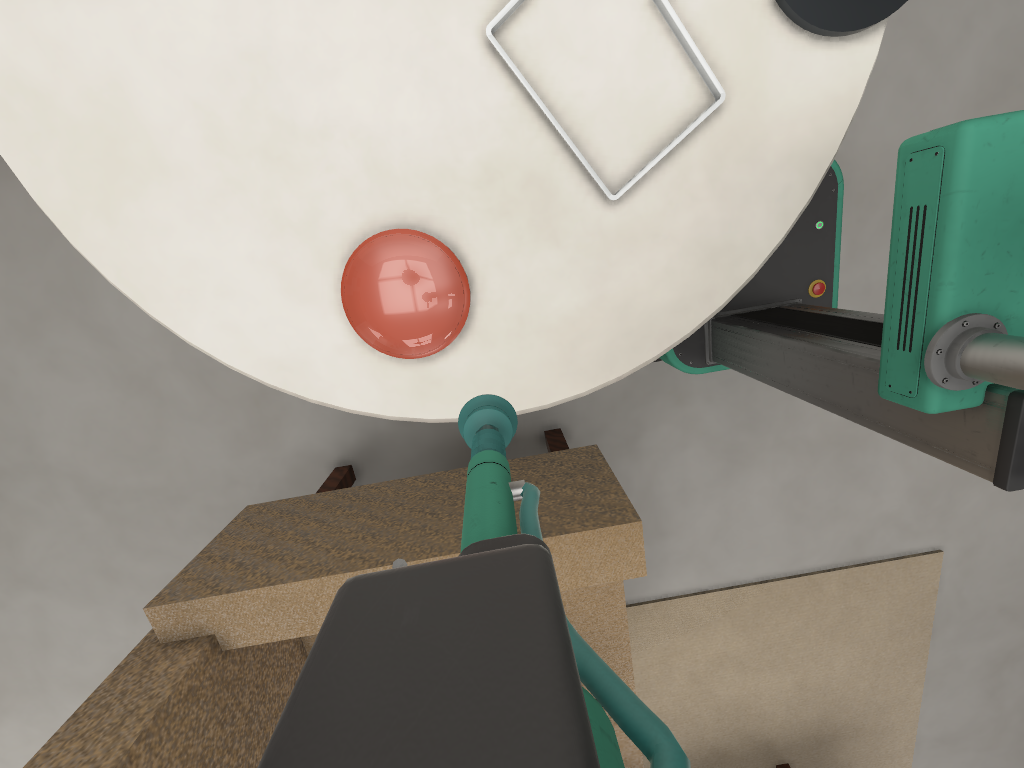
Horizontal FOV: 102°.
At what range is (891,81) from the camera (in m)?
1.24

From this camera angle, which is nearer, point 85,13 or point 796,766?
point 85,13

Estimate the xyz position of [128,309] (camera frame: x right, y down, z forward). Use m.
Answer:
(-1.207, -0.234, 1.310)

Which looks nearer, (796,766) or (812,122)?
(812,122)

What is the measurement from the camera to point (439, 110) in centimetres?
55.5

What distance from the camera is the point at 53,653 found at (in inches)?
64.97

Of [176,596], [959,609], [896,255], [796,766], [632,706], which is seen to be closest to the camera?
[632,706]

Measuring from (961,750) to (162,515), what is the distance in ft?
12.50

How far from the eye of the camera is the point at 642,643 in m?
1.77

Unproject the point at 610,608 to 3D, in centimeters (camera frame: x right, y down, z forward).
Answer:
(24.6, 56.1, 104.0)

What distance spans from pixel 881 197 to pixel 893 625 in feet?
5.84

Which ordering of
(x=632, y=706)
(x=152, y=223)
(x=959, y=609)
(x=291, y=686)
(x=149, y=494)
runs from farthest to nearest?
(x=959, y=609) > (x=149, y=494) > (x=291, y=686) > (x=152, y=223) > (x=632, y=706)

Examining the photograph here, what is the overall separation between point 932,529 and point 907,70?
1683 millimetres

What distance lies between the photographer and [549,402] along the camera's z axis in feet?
2.22

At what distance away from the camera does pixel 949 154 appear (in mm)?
435

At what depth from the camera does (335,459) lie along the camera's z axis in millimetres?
1484

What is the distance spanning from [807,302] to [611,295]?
0.84m

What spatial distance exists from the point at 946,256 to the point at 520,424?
1155 mm

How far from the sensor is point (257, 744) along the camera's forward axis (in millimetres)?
817

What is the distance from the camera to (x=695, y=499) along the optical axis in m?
1.60

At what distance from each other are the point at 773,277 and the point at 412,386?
102.2 centimetres

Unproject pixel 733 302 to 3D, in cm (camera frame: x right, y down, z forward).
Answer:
(60.4, -22.2, 113.6)

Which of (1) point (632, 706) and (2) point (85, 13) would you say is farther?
(2) point (85, 13)
